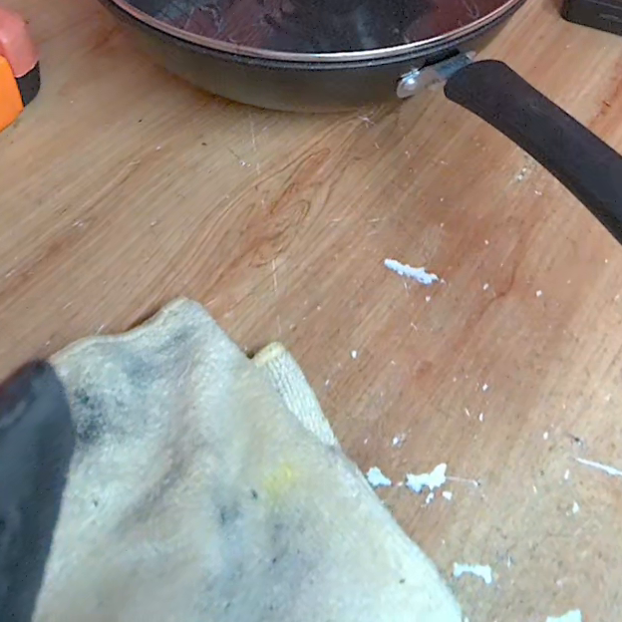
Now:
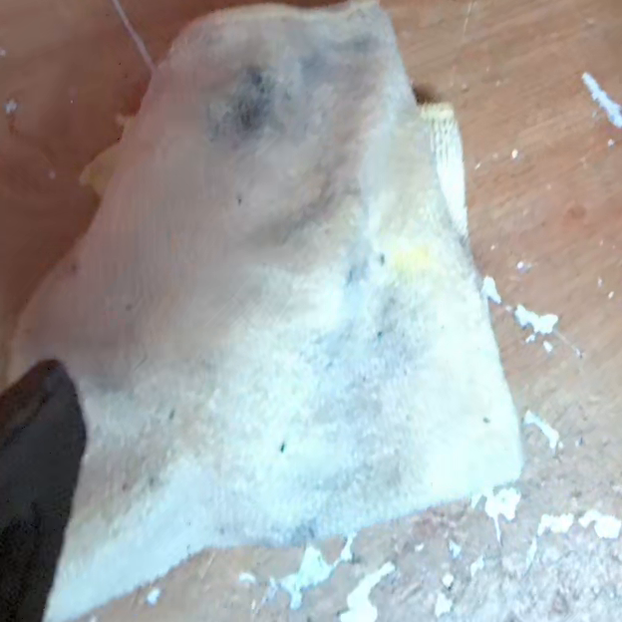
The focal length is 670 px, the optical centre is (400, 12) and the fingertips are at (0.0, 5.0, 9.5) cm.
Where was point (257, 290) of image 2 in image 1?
[135, 572]
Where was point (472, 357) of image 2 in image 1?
[368, 530]
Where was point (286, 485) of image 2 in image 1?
out of view
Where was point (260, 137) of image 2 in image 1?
[102, 444]
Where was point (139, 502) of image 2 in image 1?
out of view
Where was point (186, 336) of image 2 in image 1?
out of view
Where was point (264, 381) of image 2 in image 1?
out of view
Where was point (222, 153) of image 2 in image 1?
[70, 473]
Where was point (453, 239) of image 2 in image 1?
[315, 445]
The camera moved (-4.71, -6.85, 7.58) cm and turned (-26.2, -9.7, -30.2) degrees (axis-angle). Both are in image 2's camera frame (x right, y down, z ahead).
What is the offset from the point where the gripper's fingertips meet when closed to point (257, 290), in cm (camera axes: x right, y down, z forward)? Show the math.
In image 1: (135, 572)
Lens distortion: small
With the camera's turn undone = (135, 572) rotated by (26.2, 9.7, 30.2) degrees = (171, 43)
Parallax in y = 43 − 290 = -247 px
Pixels from centre = 43 − 12 = 31 px
Depth = (focal length × move down − pixels from centre × move ahead) / parallax = (670 × (-6.85) − 31 × 7.58) / (-247) = (-4589.5 − 234.98) / (-247) = -4824.48 / (-247) = 19.5 cm
Right of the camera ≈ -4.2 cm
Down from the camera ≈ 7.6 cm
Offset = (right, down, depth) − fingertips = (-4.2, 7.6, 19.5) − (0.0, 5.0, 9.5) = (-4.2, 2.6, 10.0) cm
Between the fingers? no
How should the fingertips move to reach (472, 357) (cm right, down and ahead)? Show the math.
In image 1: (368, 530)
Lens distortion: small
With the camera's turn undone = (368, 530) rotated by (26.2, 9.7, 30.2) degrees = (338, 115)
Parallax in y = 115 − 357 = -242 px
Pixels from centre = 115 − 12 = 103 px
Depth = (focal length × move down − pixels from centre × move ahead) / parallax = (670 × (-6.85) − 103 × 7.58) / (-242) = (-4589.5 − 780.74) / (-242) = -5370.24 / (-242) = 22.2 cm
Right of the camera ≈ 2.4 cm
Down from the camera ≈ 10.7 cm
Offset = (right, down, depth) − fingertips = (2.4, 10.7, 22.2) − (0.0, 5.0, 9.5) = (2.4, 5.7, 12.7) cm
Between the fingers? no
